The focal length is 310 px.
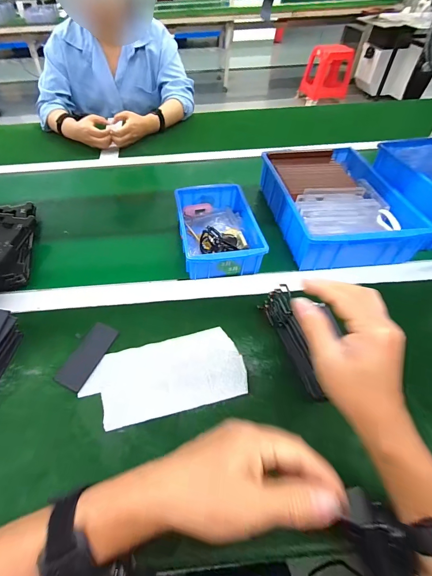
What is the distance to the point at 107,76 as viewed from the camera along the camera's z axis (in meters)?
0.88

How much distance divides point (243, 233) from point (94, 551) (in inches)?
18.90

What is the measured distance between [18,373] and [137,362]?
16.1 cm

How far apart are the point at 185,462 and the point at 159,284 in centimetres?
32.9

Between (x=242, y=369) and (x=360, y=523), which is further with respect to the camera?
(x=242, y=369)

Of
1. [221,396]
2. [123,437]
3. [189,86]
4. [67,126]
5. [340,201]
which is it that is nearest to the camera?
[123,437]

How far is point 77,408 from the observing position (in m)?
0.38

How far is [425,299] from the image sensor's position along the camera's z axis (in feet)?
1.83

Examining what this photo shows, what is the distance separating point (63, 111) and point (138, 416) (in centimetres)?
91.1

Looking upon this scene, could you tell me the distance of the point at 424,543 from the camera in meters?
0.28

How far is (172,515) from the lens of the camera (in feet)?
0.70

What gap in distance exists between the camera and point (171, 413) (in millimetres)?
395

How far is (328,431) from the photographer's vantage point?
1.313ft

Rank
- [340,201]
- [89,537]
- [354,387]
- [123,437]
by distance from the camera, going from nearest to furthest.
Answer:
[89,537], [354,387], [123,437], [340,201]

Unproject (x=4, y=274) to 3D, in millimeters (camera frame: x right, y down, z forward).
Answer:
(-357, -25, 465)

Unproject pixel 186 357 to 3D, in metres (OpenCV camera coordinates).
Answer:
(-0.047, 0.091, 0.437)

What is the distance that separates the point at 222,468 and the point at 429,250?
1.896ft

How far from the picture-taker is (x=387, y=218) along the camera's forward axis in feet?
1.78

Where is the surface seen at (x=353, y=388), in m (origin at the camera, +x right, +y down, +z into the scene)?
(0.106, 0.077, 0.278)

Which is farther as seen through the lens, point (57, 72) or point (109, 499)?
point (57, 72)

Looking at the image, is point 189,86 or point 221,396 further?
point 189,86

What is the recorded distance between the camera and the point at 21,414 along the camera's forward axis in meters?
0.37

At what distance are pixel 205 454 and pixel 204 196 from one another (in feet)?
1.61
